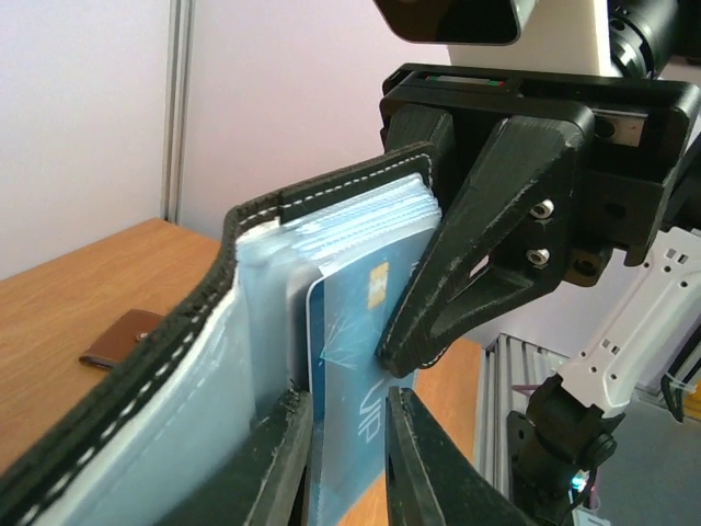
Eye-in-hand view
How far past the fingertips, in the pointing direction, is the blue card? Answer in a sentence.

The blue card lies ahead of the gripper tips, along the gripper axis, by 18 mm.

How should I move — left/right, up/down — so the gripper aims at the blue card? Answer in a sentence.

To aim the arm at the blue card, jog it 0 mm right and 18 mm up.

